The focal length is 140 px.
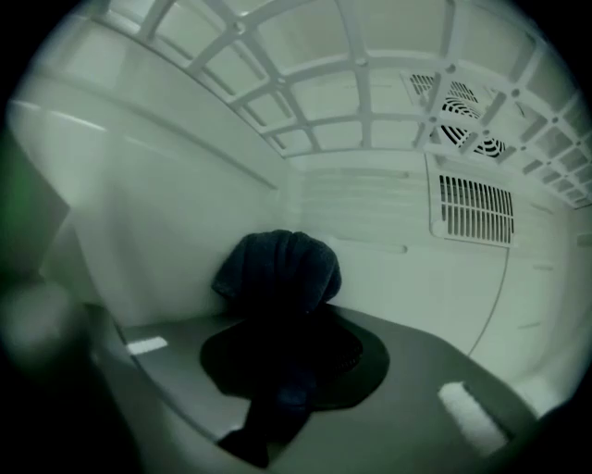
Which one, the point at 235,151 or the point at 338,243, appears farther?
the point at 338,243

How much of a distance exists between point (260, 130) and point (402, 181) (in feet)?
0.369

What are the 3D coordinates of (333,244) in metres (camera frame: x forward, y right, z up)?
(0.111, 0.029, -0.009)

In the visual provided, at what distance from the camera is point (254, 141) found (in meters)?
0.079

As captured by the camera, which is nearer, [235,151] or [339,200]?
[235,151]

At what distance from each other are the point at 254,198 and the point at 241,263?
46 millimetres

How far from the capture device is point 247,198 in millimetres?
85

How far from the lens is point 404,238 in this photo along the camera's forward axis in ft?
0.294

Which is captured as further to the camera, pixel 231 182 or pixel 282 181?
pixel 282 181

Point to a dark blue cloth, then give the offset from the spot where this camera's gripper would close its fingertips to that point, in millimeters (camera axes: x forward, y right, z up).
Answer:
(278, 269), offset (-11, -6, 28)

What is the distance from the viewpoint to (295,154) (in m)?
0.104

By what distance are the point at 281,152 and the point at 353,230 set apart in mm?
85

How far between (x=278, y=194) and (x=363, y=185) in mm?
69

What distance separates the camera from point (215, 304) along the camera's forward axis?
0.085 meters

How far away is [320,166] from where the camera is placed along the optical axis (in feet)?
0.395

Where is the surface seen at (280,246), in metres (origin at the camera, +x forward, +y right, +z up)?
(0.098, -0.012, -0.009)

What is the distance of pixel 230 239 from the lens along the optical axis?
0.309ft

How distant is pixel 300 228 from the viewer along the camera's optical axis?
0.403ft
